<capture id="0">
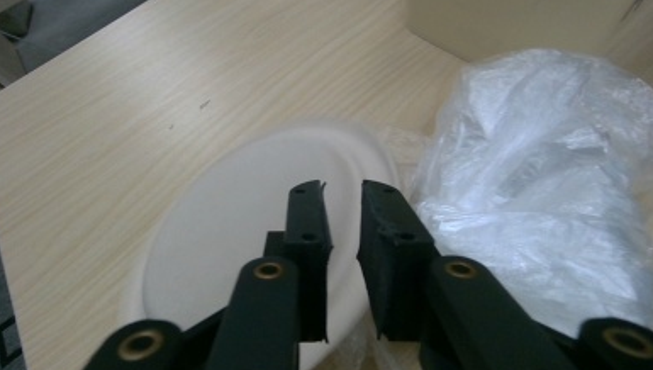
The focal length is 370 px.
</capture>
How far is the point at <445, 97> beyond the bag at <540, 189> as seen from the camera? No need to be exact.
roughly 11 cm
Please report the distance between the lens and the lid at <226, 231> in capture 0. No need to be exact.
roughly 23 cm
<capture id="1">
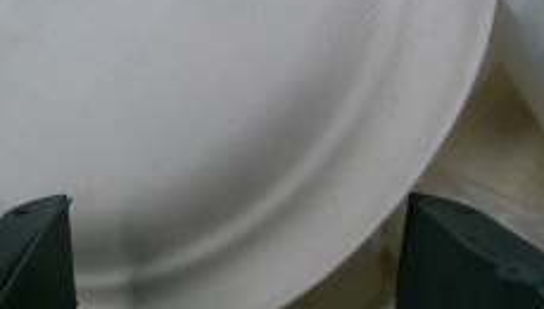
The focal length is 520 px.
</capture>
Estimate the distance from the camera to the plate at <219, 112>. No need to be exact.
roughly 11 cm
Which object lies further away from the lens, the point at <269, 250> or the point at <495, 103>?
the point at <495, 103>
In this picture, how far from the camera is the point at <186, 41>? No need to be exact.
roughly 12 cm
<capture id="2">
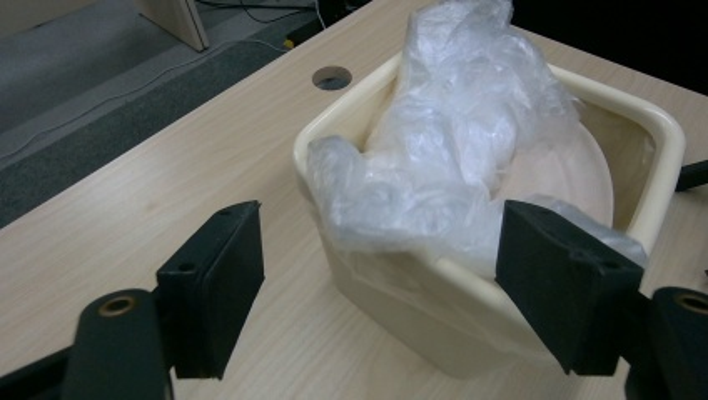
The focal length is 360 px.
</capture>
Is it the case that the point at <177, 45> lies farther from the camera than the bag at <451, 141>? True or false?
true
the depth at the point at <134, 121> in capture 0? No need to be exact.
roughly 31 cm
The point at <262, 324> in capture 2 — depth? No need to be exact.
roughly 28 cm
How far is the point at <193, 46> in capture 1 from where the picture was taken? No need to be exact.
roughly 12 cm
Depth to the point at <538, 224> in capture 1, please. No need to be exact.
roughly 11 cm
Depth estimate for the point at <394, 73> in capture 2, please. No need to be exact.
roughly 22 cm
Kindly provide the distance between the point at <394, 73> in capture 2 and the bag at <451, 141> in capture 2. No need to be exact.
roughly 7 cm
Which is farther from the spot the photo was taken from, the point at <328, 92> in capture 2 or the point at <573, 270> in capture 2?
the point at <328, 92> in capture 2
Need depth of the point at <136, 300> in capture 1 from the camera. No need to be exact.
roughly 11 cm
